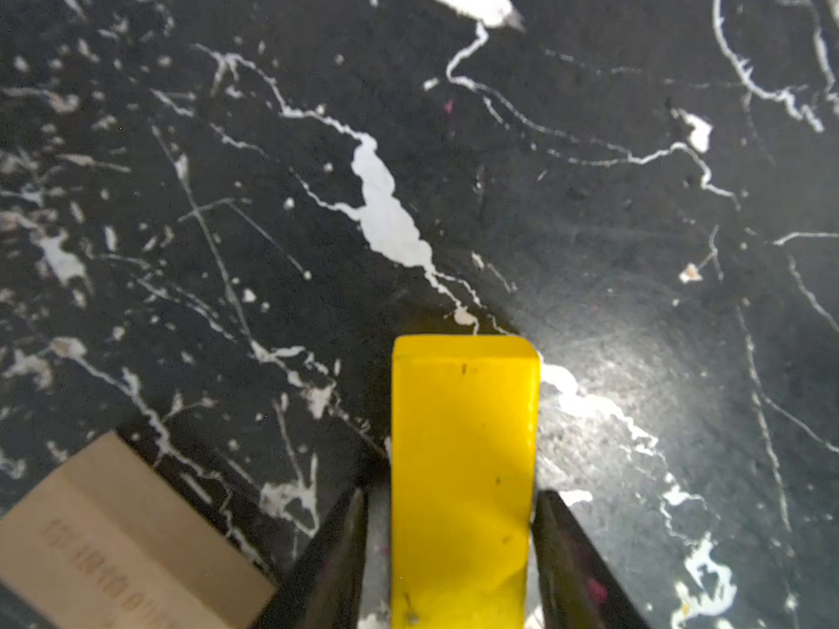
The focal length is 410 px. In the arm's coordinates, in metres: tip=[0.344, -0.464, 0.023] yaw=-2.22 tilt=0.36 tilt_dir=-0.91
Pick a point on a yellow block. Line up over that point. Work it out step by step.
Yellow block: at (464, 381)
Spot straight below the gripper: (459, 514)
Gap right in the image ~ -0.001 m
Gap up in the image ~ 0.034 m
Image right, in the arm's axes = (cos(yaw), sin(yaw)) = (cos(-2.22), sin(-2.22)) = (-0.605, -0.797)
Image up, in the arm's axes = (-sin(yaw), cos(yaw)) = (0.797, -0.605)
Move = gap right * image right + gap up * image up = -0.001 * (-0.605, -0.797) + 0.034 * (0.797, -0.605) = (0.028, -0.020) m
Goal = tip + move = (0.344, -0.464) + (0.028, -0.020) = (0.372, -0.484) m
Distance to move = sqrt(0.028**2 + (-0.020)**2) = 0.034 m
Already lined up (within 0.02 m)? 0.034 >= 0.02, so no
